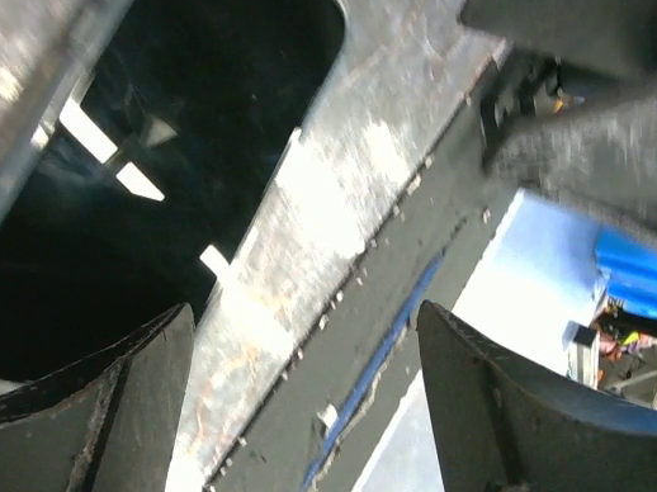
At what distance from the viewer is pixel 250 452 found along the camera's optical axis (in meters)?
0.21

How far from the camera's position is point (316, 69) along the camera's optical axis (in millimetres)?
168

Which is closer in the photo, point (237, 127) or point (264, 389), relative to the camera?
point (237, 127)

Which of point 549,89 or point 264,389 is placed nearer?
point 264,389

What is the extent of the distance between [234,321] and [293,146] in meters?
0.07

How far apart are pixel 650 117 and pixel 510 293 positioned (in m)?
0.35

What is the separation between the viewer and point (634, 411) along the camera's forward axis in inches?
2.82

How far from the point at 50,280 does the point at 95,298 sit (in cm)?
1.4

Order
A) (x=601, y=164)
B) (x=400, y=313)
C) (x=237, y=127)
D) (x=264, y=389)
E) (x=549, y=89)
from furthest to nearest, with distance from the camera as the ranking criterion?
(x=549, y=89) → (x=400, y=313) → (x=264, y=389) → (x=237, y=127) → (x=601, y=164)

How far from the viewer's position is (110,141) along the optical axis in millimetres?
122

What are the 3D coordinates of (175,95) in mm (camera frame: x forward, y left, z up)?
(131, 41, 40)

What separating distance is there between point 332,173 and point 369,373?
12.0 centimetres

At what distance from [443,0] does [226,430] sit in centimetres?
21.6

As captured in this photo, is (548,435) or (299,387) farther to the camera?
(299,387)

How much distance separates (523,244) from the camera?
1.369 ft

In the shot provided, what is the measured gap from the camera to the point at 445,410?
0.12 m

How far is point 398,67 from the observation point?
0.22 meters

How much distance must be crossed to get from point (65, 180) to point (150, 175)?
0.073 ft

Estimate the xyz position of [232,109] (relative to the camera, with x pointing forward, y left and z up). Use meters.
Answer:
(0.147, 0.028, 0.040)

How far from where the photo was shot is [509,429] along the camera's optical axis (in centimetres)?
8.2

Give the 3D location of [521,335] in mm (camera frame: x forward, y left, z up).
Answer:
(487, -187, -87)

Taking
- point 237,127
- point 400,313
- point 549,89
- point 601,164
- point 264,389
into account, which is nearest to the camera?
point 601,164

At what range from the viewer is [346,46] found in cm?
19.3
